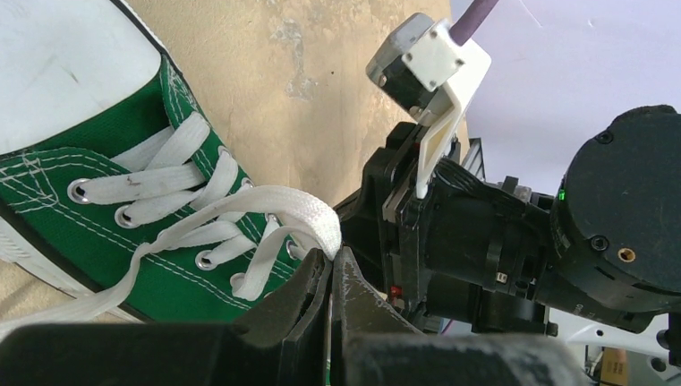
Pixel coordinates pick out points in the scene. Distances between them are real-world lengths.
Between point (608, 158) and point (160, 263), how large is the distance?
16.7 centimetres

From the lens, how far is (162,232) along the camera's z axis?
149mm

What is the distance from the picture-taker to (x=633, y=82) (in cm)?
48.0

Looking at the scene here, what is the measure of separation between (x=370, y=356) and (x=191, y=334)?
0.050 feet

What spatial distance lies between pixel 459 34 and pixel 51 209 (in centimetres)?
17.0

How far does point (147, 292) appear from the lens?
0.511 feet

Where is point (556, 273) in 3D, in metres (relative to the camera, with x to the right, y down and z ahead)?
(0.100, 0.037, 0.174)

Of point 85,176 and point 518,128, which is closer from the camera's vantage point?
point 85,176

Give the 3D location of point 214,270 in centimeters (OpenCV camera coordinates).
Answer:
(-5.3, 3.2, 16.3)

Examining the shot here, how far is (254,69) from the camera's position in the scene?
244 mm

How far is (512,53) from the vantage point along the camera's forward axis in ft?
1.75

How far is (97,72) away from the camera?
132 mm

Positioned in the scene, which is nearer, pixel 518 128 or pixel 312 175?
pixel 312 175

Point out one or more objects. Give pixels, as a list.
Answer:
- eyelets (293, 251)
- folded white lace (272, 208)

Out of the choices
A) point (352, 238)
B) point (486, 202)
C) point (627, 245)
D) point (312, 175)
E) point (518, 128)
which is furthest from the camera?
point (518, 128)

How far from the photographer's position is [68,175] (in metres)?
0.13

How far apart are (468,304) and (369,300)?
380mm

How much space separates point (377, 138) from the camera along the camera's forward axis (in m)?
0.38
